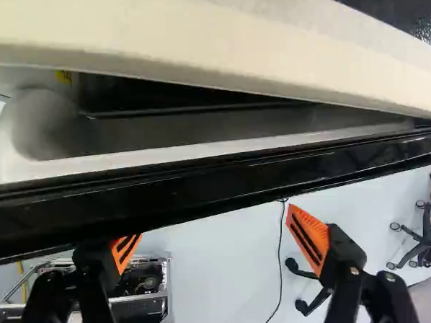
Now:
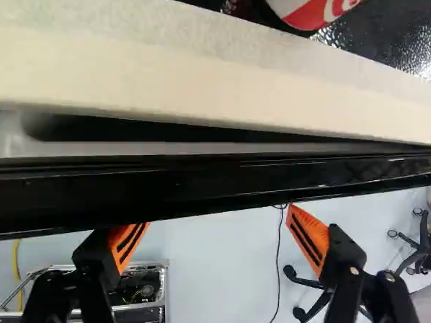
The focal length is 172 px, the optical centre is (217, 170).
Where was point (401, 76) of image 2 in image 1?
[404, 38]
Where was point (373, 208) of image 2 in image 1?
[376, 201]
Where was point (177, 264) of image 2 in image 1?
[180, 257]
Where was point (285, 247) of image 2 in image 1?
[287, 240]
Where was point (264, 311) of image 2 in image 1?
[266, 303]
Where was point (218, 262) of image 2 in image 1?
[219, 255]
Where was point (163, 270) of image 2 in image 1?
[165, 262]
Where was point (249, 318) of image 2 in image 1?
[252, 310]
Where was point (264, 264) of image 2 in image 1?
[266, 257]
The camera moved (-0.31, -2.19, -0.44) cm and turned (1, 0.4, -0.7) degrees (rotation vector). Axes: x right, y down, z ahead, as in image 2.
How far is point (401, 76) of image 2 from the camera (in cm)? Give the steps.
In image 1: (404, 38)
Lens distortion: too large to triangulate
Depth ≈ 12.8 cm
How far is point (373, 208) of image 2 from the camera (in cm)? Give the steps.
In image 1: (376, 201)
Lens distortion: small
Without the rotation = (376, 201) rotated by (-1, -0.4, 0.7) degrees = (374, 206)
Parallax in y = 206 - 208 = -2 px, too small to triangulate
Depth ≈ 136.8 cm
